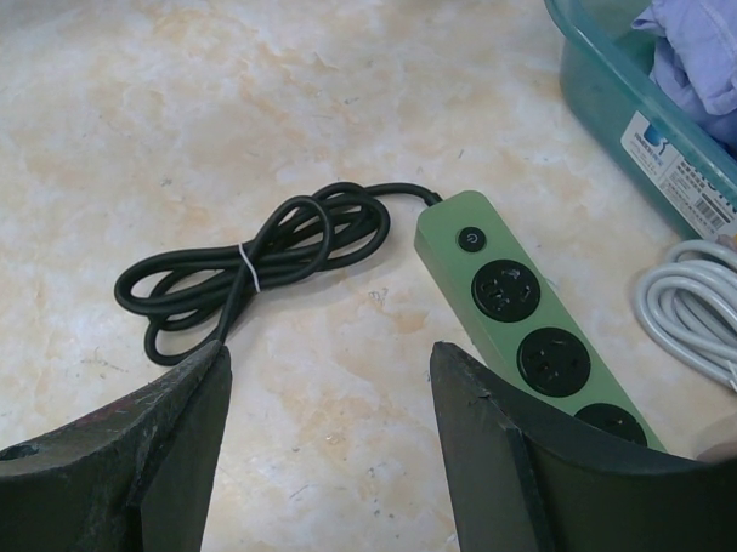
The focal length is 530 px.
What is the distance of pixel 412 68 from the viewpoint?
1.295 ft

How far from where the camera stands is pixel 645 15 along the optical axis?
35.1cm

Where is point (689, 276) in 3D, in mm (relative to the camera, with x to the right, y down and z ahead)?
(173, 0, 288)

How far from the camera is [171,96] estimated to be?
39.5cm

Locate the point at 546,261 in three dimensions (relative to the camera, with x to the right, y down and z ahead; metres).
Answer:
(0.109, -0.009, 0.327)

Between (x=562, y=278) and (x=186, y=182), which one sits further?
(x=186, y=182)

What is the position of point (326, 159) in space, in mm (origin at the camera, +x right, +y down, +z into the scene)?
(-30, -81, 365)

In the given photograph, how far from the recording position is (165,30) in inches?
16.71

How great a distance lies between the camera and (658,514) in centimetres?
4.9

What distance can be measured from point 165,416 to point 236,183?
0.288 m

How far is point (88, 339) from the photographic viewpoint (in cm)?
31.9

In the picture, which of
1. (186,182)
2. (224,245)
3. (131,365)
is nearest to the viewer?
(131,365)

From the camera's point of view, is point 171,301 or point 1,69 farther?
point 1,69

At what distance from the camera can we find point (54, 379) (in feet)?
1.015

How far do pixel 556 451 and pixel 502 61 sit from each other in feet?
1.233

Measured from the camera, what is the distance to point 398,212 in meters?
0.345

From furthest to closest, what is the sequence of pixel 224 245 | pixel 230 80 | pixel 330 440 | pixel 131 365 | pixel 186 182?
pixel 230 80, pixel 186 182, pixel 224 245, pixel 131 365, pixel 330 440

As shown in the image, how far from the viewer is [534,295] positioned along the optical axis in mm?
285

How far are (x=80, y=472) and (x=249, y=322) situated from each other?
259mm

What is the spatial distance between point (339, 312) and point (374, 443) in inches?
3.13

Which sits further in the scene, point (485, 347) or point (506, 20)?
point (506, 20)

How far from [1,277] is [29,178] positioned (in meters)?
0.078

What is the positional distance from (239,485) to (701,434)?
249 mm
